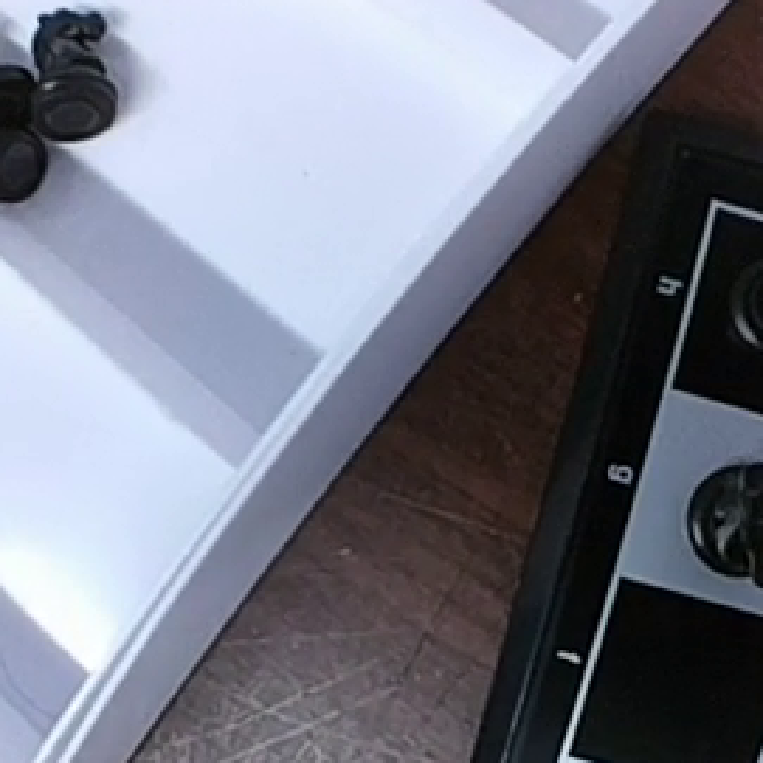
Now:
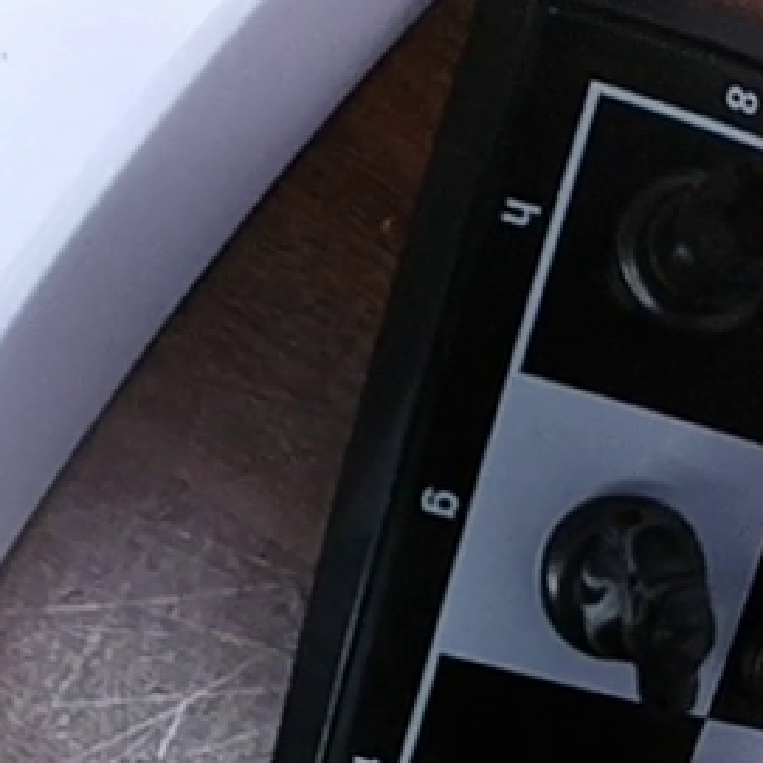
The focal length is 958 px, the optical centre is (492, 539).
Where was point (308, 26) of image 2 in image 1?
[536, 167]
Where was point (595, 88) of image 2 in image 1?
[714, 204]
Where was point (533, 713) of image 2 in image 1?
[682, 620]
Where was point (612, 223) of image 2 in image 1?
[728, 291]
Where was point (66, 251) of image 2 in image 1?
[401, 298]
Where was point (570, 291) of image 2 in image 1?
[702, 336]
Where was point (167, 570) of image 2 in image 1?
[421, 534]
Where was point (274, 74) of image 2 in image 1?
[515, 196]
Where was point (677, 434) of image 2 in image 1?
out of view
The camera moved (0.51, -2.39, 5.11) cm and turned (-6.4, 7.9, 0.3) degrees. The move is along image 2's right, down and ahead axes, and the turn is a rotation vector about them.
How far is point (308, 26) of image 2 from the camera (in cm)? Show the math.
Same point in image 1: (536, 167)
Lens distortion: too large to triangulate
Depth by eye ≈ 8.0 cm
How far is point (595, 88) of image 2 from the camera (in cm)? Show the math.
Same point in image 1: (714, 204)
Lens distortion: too large to triangulate
Depth by eye ≈ 9.4 cm
